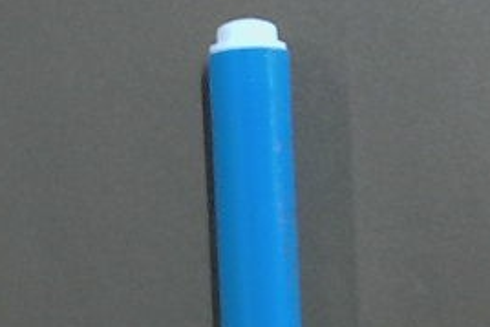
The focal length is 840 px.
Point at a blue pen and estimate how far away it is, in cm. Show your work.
Pixel: (249, 77)
Edge pixels: (219, 310), (298, 306)
Size in pixels = √((298 - 219)² + (310 - 306)²) = 79 px
Real size ≈ 1.5 cm
Depth = focal length · real size / size in pixels = 840 · 1.5 / 79 = 15.9 cm
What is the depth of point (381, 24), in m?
0.173
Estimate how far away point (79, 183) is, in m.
0.172
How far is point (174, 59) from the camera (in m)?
0.173
